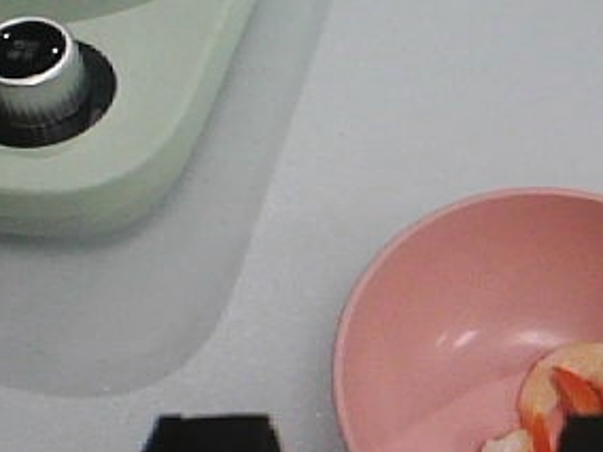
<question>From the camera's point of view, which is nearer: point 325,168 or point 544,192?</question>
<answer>Point 544,192</answer>
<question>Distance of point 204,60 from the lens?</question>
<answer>37.5 centimetres</answer>
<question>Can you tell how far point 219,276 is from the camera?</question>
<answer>38.9 centimetres</answer>
